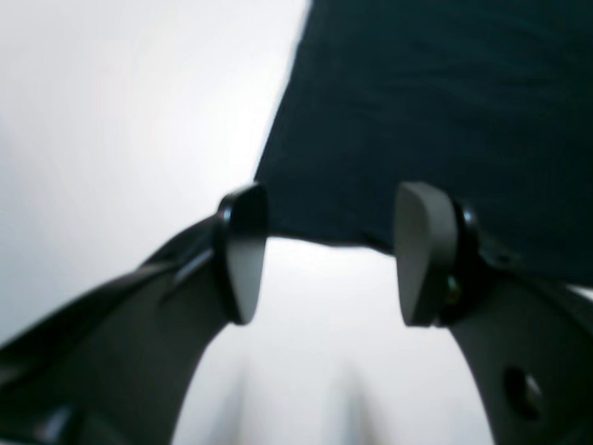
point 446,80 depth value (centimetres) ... 24.9
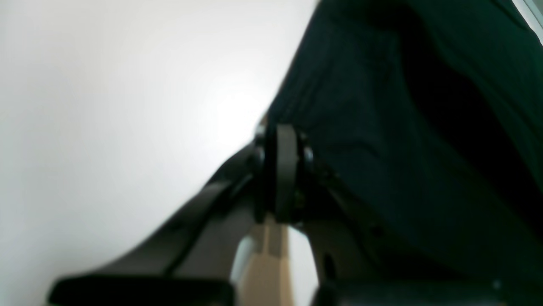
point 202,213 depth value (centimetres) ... 6.6
